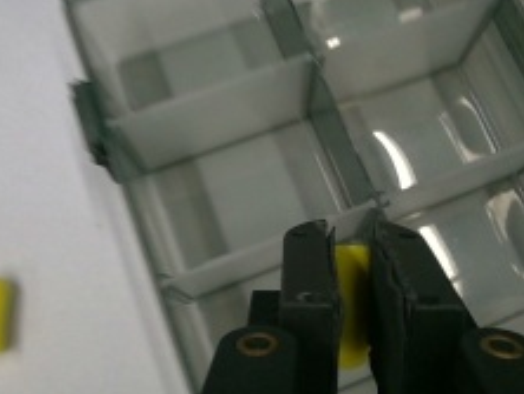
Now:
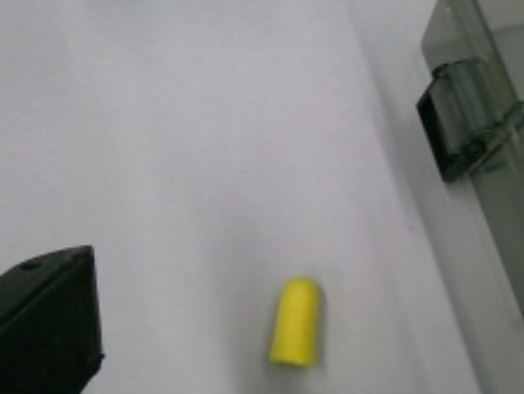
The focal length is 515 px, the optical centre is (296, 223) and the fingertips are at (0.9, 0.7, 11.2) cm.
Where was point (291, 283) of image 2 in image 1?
out of view
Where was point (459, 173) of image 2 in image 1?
[115, 175]
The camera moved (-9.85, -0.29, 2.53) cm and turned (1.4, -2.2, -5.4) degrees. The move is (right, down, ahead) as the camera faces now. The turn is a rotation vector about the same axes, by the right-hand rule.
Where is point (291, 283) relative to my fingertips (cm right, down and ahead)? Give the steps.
Same point in image 1: out of view, so can't triangulate
Estimated depth ≈ 14.6 cm
Right of the camera = (x − centre x) × depth / focal length = (291 − 296) × 14.6 / 515 = -0.1 cm
Down from the camera = (y − centre y) × depth / focal length = (283 − 223) × 14.6 / 515 = 1.7 cm
From the fingertips = (right, down, depth) − fingertips = (-0.1, 1.7, 14.6) − (0.9, 0.7, 11.2) = (-1.0, 1.0, 3.4) cm
Would the fingertips close on that exact spot? no
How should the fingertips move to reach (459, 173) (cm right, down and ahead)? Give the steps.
Same point in image 1: (115, 175)
Lens distortion: small
Corrected for the turn = (115, 175) rotated by (-1.4, 2.2, 5.4) degrees = (142, 173)
Parallax in x = 142 − 459 = -317 px
Pixels from centre = 142 − 296 = -154 px
Depth = (focal length × move right − pixels from centre × move ahead) / parallax = (515 × (-9.85) − (-154) × 2.53) / (-317) = (-5072.75 − (-389.62)) / (-317) = -4683.13 / (-317) = 14.8 cm
Right of the camera = (x − centre x) × depth / focal length = (459 − 296) × 14.8 / 515 = 4.7 cm
Down from the camera = (y − centre y) × depth / focal length = (173 − 223) × 14.8 / 515 = -1.4 cm
From the fingertips = (right, down, depth) − fingertips = (4.7, -1.4, 14.8) − (0.9, 0.7, 11.2) = (3.8, -2.1, 3.6) cm
Would the fingertips close on that exact spot? no
